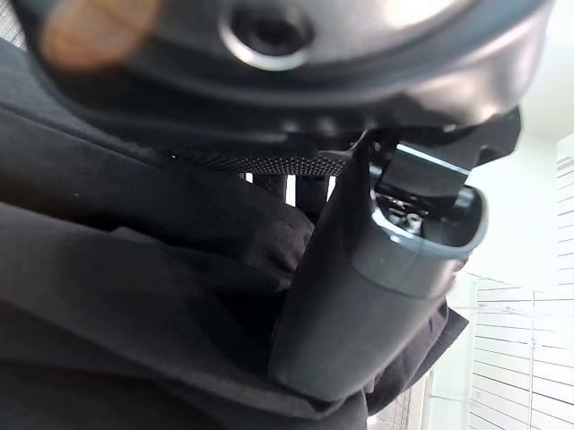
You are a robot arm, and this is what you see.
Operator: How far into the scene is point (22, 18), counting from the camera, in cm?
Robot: 4.7 centimeters
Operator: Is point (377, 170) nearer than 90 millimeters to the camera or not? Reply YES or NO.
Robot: YES
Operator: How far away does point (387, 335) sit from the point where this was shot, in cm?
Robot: 8.6 centimeters
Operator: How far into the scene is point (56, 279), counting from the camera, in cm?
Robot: 9.5 centimeters
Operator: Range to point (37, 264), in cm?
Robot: 9.3 centimeters
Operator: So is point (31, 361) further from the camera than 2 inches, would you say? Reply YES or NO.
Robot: YES
